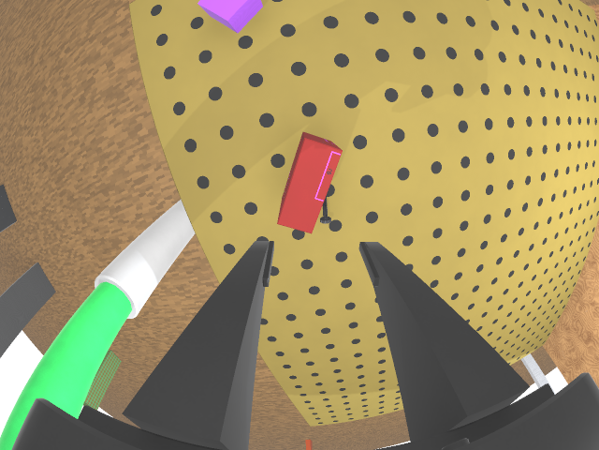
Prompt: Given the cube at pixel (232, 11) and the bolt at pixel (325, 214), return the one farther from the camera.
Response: The bolt.

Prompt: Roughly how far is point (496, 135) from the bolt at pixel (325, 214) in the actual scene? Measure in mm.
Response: 235mm.

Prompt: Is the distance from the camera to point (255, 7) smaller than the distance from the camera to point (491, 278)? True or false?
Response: True.

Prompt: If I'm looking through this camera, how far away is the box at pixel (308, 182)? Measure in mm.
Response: 177mm.

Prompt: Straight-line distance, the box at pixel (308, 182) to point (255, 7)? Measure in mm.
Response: 173mm.

